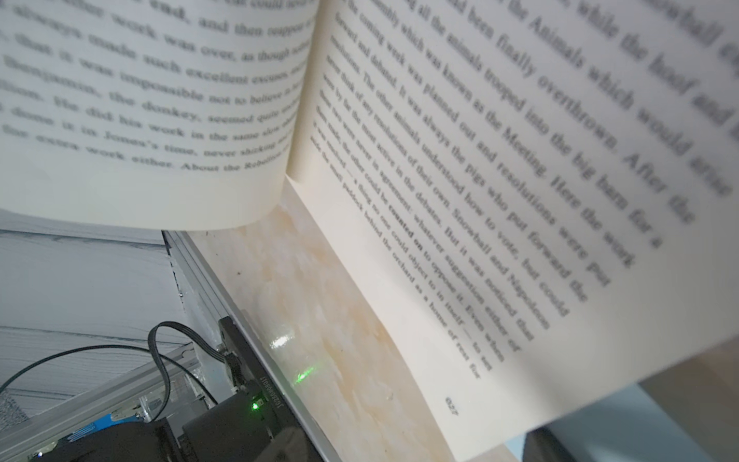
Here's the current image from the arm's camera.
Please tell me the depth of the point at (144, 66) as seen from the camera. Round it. approximately 8 centimeters
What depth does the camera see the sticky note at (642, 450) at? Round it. approximately 7 centimeters
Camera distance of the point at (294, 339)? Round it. approximately 25 centimeters
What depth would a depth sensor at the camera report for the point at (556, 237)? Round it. approximately 7 centimeters
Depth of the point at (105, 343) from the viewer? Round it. approximately 53 centimeters
